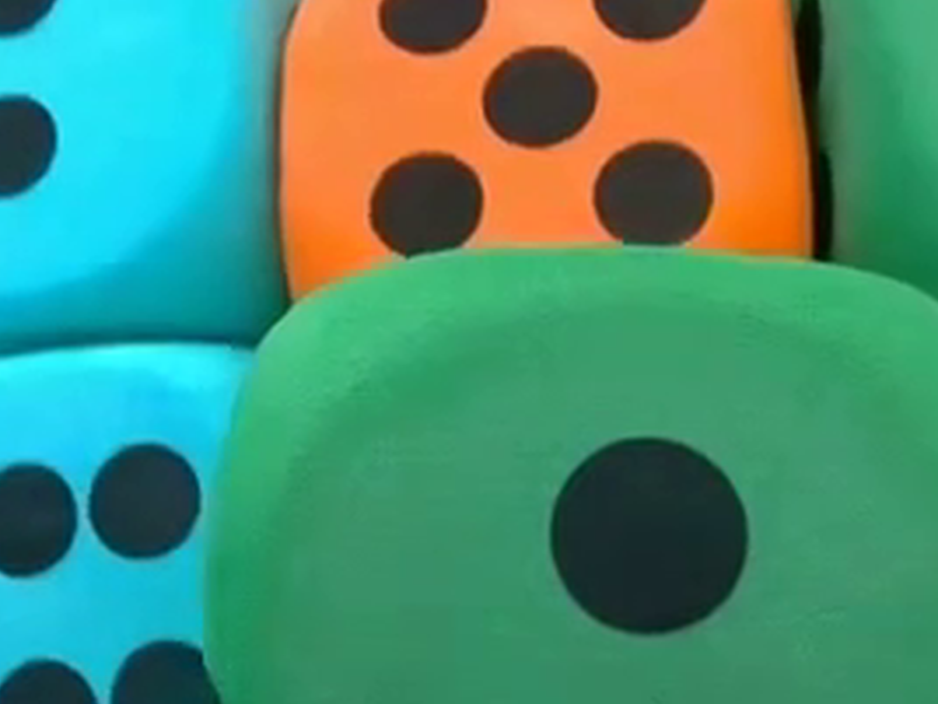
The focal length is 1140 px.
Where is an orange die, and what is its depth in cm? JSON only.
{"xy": [540, 117], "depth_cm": 16.0}
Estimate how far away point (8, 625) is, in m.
0.160
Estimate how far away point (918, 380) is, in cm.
9.5
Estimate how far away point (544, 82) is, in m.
0.161
